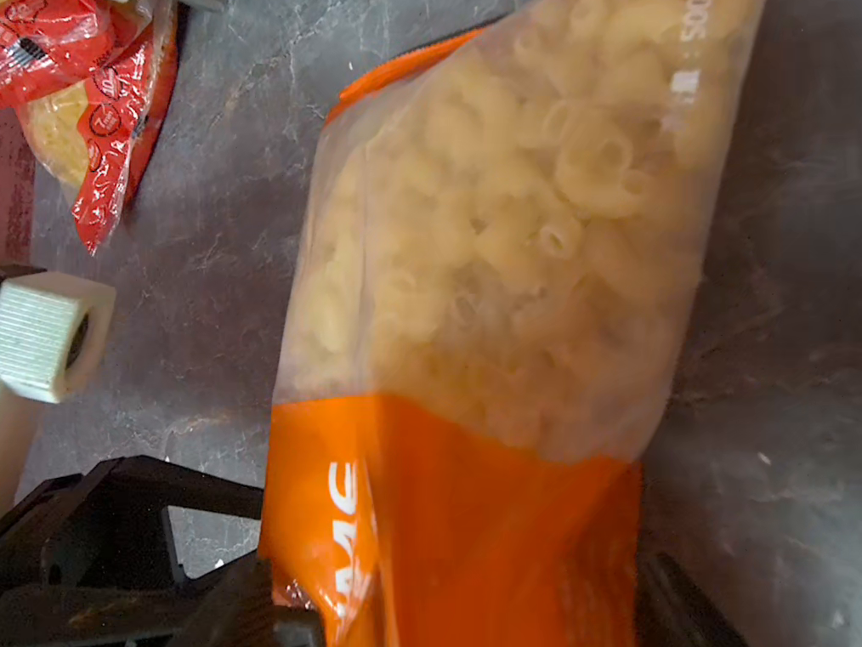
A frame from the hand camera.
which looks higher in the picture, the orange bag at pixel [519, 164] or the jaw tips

The orange bag at pixel [519, 164]

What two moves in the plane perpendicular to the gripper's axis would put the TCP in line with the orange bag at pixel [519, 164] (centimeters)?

Right: 2.0 centimeters, up: 4.5 centimeters

